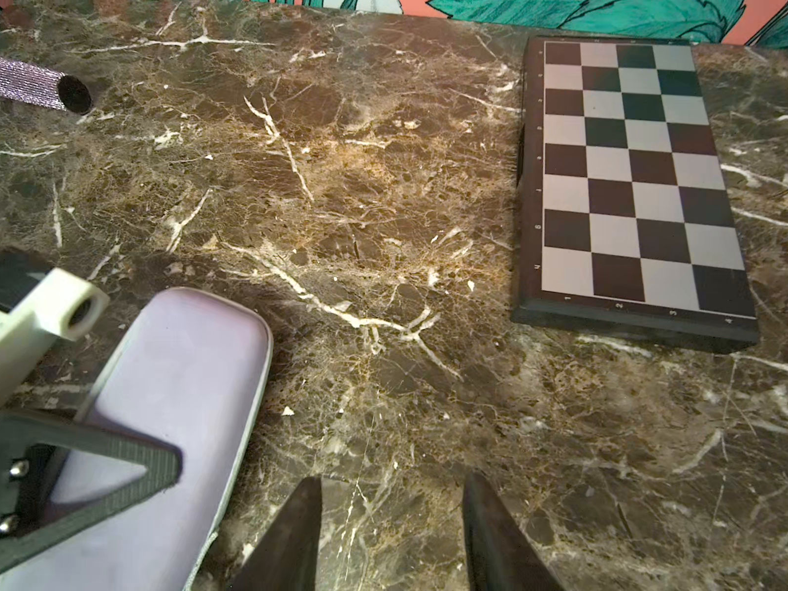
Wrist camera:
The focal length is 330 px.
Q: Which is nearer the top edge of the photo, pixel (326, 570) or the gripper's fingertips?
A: the gripper's fingertips
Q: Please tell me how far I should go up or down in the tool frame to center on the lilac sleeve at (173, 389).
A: 1.5 in down
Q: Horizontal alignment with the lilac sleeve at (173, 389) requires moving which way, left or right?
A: left
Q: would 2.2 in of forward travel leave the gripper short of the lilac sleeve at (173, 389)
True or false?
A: true
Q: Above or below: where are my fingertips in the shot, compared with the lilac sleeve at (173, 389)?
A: below
